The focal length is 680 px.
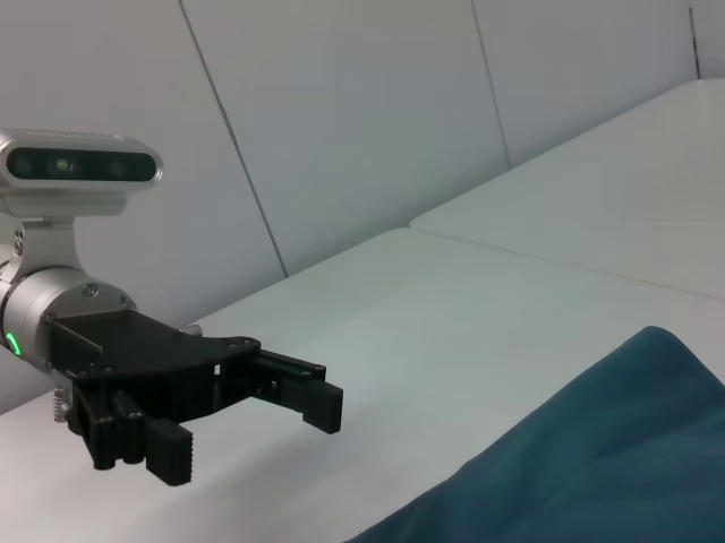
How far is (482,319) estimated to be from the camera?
2.056 feet

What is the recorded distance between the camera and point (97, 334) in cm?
37.6

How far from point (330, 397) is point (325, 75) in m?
0.641

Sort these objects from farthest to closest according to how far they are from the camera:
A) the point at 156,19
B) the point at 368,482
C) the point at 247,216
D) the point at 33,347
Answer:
the point at 247,216
the point at 156,19
the point at 368,482
the point at 33,347

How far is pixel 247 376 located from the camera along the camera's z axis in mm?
388

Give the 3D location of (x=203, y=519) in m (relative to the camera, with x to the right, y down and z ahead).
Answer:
(-0.116, 0.173, 0.486)

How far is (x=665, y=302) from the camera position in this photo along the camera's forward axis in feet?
1.797

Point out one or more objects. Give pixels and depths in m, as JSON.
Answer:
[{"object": "shirt", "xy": [589, 464], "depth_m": 0.397}]

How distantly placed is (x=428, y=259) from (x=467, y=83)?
0.335 m

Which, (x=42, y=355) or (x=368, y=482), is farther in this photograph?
(x=368, y=482)

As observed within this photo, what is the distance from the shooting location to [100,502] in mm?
550

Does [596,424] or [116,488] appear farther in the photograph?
[116,488]

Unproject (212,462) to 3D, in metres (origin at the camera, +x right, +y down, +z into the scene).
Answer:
(-0.126, 0.151, 0.553)

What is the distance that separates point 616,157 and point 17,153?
0.769m

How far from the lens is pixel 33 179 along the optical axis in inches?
14.48

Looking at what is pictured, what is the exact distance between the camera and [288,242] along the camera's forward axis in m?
0.944

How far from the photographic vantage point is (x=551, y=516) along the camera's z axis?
1.247 ft

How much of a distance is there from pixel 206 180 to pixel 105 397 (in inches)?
22.69
